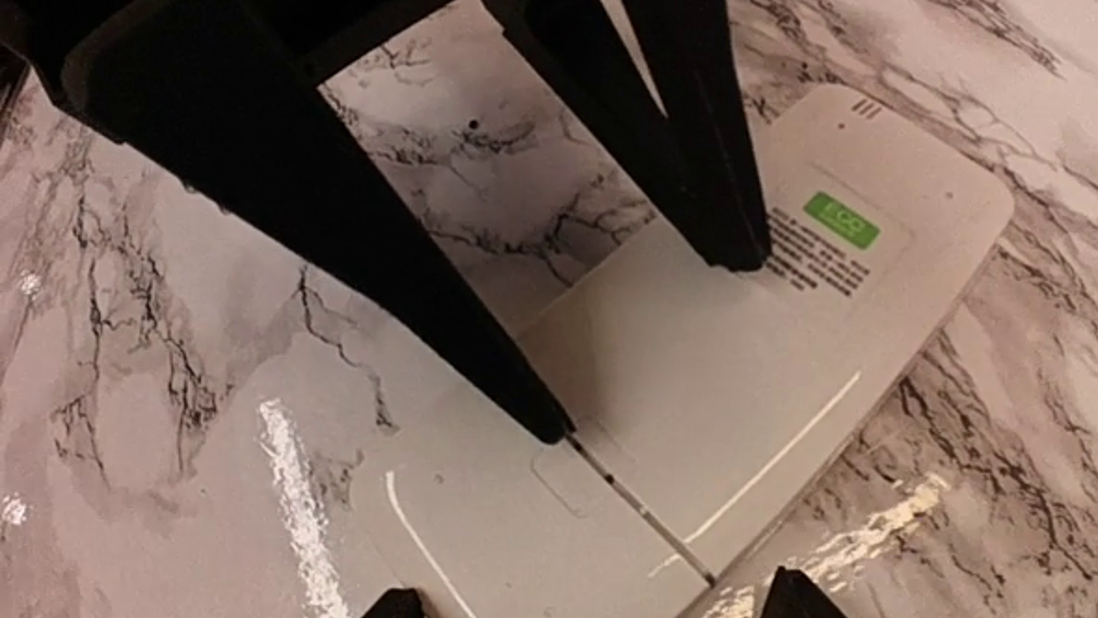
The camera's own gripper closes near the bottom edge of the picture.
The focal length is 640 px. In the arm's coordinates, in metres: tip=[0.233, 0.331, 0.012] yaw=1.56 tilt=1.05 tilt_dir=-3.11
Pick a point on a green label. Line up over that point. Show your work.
Green label: pixel (825, 209)
Where the gripper would land: (595, 614)
Offset right in the picture ≈ 0.048 m
Offset up in the picture ≈ 0.071 m
Picture right, in the arm's axes = (cos(yaw), sin(yaw)) = (cos(1.56), sin(1.56)) = (0.011, 1.000)
Picture up, in the arm's axes = (-sin(yaw), cos(yaw)) = (-1.000, 0.011)
Move = offset right · picture right + offset up · picture up = 0.048 · (0.011, 1.000) + 0.071 · (-1.000, 0.011) = (-0.070, 0.049) m
Goal = tip + move = (0.233, 0.331) + (-0.070, 0.049) = (0.163, 0.380) m
Distance to move = √((-0.070)² + 0.049²) = 0.085 m
Lined up to begin with (within 0.02 m)? 0.085 ≥ 0.02, so no
